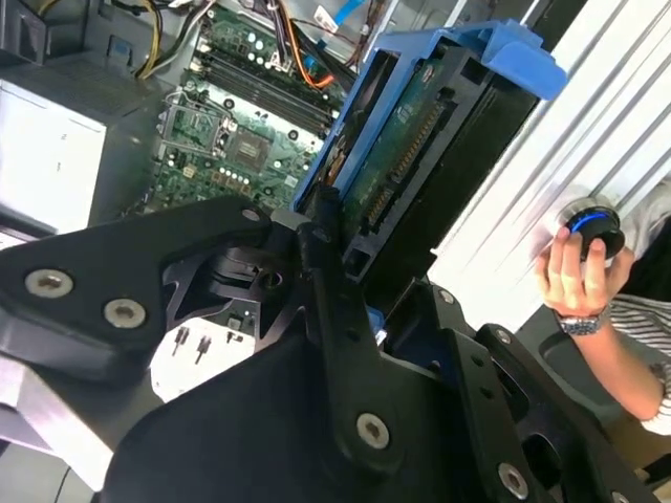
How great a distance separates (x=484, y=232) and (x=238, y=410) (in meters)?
0.515

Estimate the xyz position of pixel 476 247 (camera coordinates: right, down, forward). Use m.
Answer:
(0.188, -0.002, 0.546)

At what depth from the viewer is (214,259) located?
0.330 feet

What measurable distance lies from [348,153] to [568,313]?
521 millimetres

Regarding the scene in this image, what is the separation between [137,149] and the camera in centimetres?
40.7

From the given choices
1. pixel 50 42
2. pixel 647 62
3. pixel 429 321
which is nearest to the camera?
pixel 429 321

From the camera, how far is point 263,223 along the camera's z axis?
0.108m

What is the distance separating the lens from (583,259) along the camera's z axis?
483 mm

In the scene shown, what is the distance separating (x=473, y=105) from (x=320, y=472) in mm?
88

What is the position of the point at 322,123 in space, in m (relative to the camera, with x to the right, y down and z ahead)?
(-0.012, -0.133, 0.436)

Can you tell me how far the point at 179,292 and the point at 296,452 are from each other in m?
0.046

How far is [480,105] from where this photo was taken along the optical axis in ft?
0.337

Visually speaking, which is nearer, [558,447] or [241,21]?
[558,447]

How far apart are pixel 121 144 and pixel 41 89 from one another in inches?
2.62

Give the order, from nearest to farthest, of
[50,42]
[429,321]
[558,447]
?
[558,447] < [429,321] < [50,42]

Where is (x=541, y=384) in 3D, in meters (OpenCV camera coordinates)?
(0.052, 0.033, 0.103)

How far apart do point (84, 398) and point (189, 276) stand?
3.6 centimetres

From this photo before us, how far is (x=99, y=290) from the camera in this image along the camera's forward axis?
0.222ft

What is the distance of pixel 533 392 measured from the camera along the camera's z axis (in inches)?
4.04

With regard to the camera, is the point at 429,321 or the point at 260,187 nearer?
the point at 429,321

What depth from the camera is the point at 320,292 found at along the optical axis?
0.290 feet

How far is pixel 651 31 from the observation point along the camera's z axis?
0.409 metres
